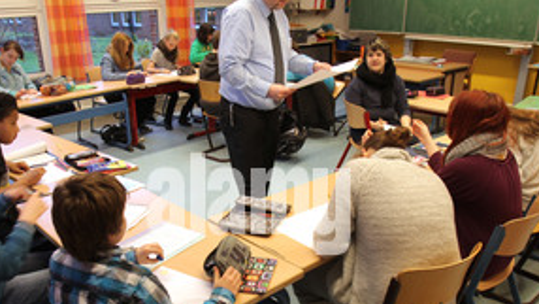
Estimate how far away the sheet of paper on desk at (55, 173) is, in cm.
267.4
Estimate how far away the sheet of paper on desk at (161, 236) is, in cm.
195.8
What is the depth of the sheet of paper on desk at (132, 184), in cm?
244.5
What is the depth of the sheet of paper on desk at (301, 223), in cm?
205.9
